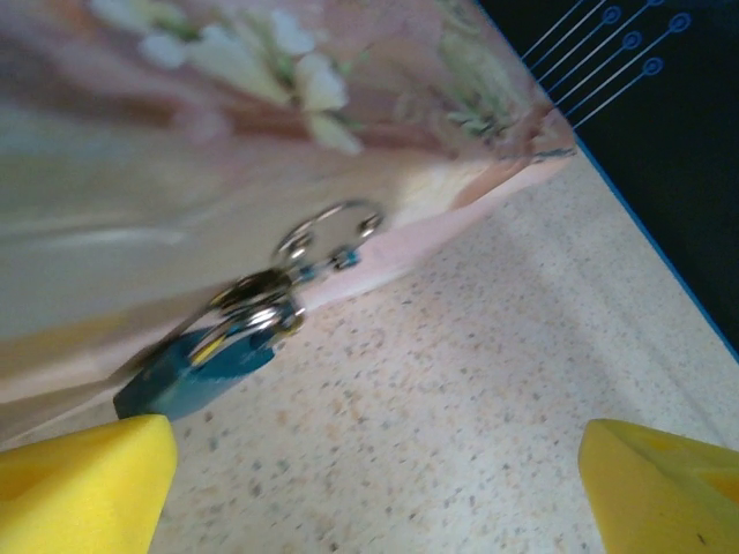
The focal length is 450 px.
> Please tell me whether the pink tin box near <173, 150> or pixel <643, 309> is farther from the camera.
Pixel <643, 309> is the farther one.
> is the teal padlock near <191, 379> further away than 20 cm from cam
No.
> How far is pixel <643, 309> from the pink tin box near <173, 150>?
That's roughly 39.1 cm.
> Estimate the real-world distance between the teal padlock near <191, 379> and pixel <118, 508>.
Around 2.4 cm.
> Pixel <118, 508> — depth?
Pixel <118, 508> sits about 7.5 cm away.
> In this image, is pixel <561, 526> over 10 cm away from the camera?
Yes.
